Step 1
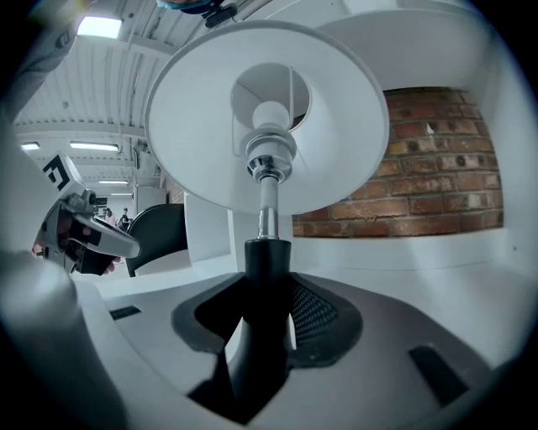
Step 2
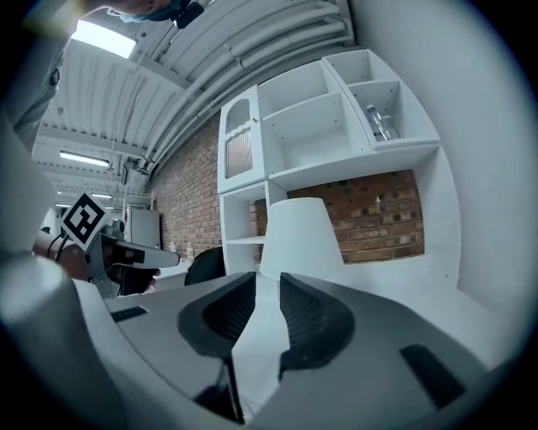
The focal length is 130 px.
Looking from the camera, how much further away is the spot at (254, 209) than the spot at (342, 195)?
around 26.9 cm
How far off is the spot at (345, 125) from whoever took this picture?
around 48.5 cm
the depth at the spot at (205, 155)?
around 125.4 cm
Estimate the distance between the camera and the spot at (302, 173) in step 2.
around 46.7 cm
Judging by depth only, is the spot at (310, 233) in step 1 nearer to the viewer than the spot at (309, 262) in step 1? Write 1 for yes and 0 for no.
0
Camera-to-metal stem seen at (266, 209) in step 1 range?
around 10.4 cm
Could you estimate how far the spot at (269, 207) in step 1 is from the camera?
around 10.5 cm
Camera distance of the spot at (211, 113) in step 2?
around 132.5 cm
